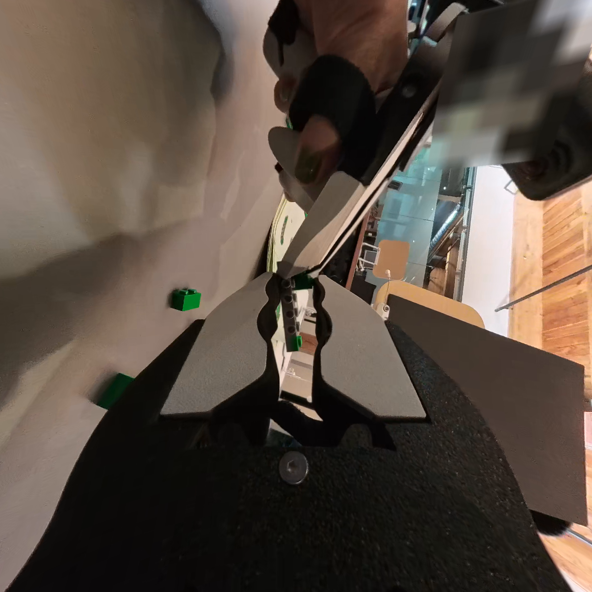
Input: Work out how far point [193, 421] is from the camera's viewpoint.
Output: 6.2cm
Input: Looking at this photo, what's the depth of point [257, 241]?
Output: 24.3cm
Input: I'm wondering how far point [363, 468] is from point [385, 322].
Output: 5.4cm
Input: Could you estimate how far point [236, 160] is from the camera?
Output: 17.5cm
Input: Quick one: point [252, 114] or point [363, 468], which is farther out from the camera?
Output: Point [252, 114]
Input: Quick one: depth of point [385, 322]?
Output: 9.3cm
